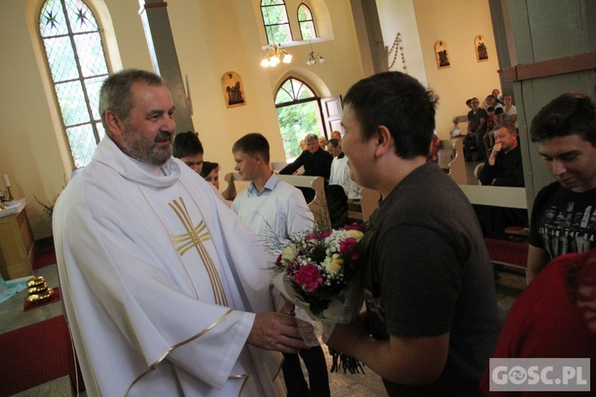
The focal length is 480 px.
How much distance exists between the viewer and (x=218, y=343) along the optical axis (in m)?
1.69

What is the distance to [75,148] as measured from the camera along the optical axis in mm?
12195

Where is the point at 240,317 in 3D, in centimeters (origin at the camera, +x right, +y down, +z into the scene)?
(-21, 43, 172)

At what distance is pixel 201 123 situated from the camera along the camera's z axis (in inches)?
475

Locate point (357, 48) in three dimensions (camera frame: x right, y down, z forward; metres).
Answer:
(2.04, -5.17, 16.47)

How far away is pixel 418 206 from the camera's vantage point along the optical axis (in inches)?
42.9

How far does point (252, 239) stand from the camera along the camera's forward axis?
7.34 feet

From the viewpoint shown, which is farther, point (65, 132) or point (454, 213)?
point (65, 132)

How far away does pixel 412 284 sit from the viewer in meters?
1.05

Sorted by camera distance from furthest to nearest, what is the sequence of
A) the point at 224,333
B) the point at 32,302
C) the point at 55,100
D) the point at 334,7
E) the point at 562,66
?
the point at 334,7 > the point at 55,100 > the point at 32,302 > the point at 562,66 > the point at 224,333

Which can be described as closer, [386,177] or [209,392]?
[386,177]

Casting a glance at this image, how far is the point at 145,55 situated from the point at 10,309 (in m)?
7.22

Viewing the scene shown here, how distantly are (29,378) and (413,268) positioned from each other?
13.6ft

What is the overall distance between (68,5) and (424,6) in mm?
10865

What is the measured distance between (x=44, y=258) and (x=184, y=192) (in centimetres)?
939

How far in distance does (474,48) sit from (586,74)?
53.2 ft

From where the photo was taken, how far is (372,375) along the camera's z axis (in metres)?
3.45

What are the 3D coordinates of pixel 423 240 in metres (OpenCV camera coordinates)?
(0.28, 0.09, 1.05)

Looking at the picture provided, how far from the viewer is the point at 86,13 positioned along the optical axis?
12094 mm

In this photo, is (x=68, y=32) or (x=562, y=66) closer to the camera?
(x=562, y=66)

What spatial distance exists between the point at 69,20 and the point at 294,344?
12824 millimetres

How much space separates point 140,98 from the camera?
1.95 m

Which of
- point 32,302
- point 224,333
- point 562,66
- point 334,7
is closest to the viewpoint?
point 224,333
